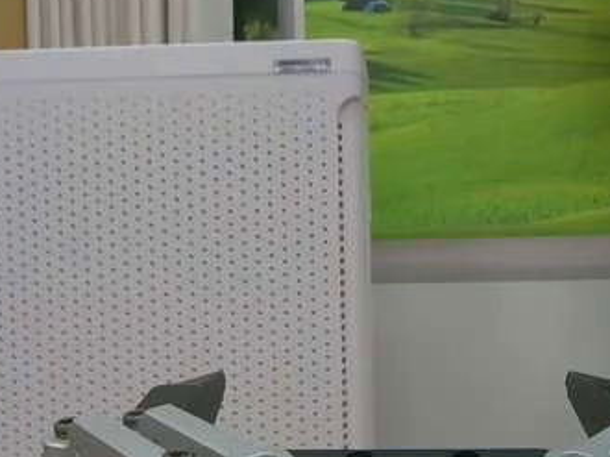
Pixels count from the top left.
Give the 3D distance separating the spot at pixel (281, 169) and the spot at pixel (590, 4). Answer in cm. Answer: 79.3
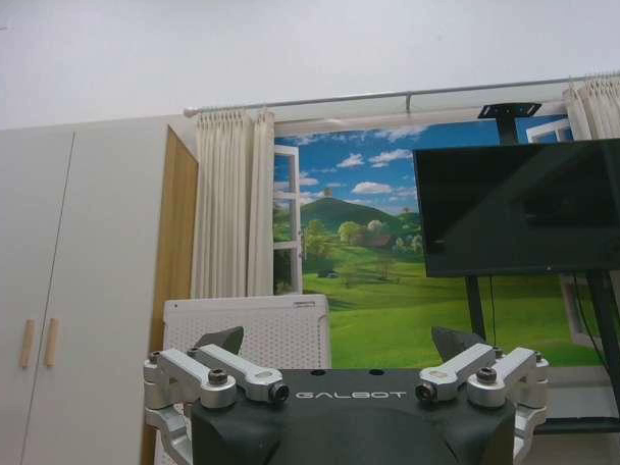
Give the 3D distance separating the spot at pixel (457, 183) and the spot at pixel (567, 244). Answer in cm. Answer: 49.4
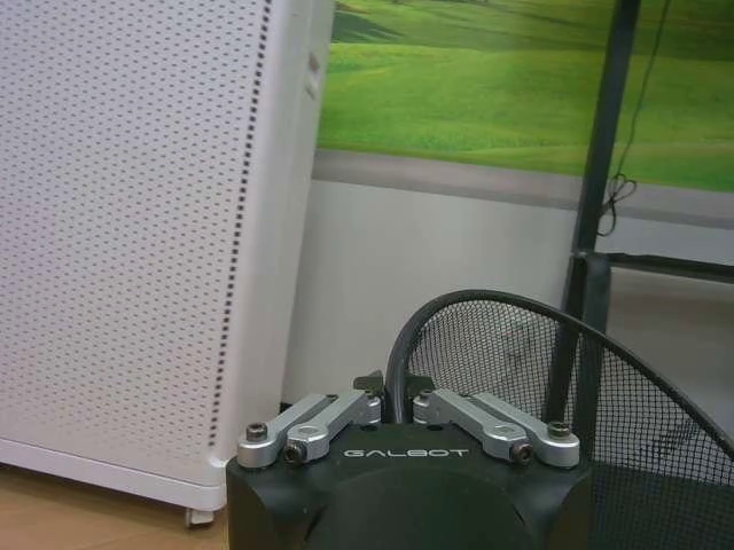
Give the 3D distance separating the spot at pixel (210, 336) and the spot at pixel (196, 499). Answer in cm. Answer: 27.4
